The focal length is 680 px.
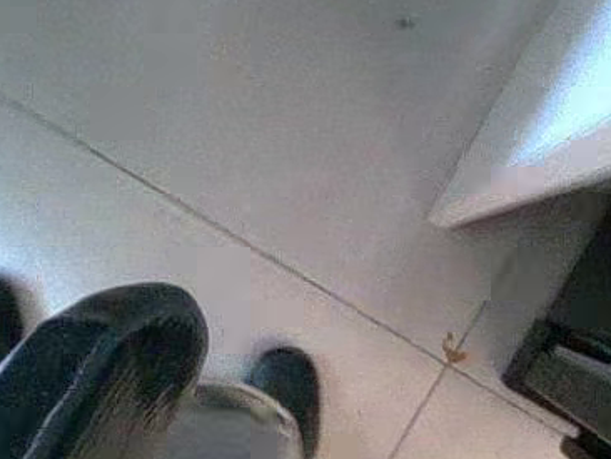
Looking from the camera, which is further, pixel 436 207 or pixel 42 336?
pixel 436 207

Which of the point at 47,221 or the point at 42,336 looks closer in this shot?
the point at 42,336

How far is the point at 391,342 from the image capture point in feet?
2.105

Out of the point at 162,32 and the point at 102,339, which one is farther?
the point at 162,32

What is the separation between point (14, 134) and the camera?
2.149 feet

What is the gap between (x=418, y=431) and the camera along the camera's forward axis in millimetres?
643

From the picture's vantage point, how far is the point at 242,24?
639mm

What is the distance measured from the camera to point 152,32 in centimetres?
64.3

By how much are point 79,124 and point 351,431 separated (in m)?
0.388

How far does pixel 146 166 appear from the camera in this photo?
25.55 inches

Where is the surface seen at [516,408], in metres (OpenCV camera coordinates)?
(0.206, 0.174, 0.636)

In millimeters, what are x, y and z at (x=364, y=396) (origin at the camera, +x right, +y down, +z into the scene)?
(58, 162, 646)

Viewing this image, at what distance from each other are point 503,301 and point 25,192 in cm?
46.2

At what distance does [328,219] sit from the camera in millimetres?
640

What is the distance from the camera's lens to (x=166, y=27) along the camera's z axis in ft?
2.108

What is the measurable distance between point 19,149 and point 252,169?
0.218 meters

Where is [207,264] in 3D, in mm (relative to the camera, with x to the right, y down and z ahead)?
(-92, 34, 650)

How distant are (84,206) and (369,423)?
34.1cm

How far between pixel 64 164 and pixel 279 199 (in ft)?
0.667

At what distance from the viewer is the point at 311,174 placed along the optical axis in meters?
0.640
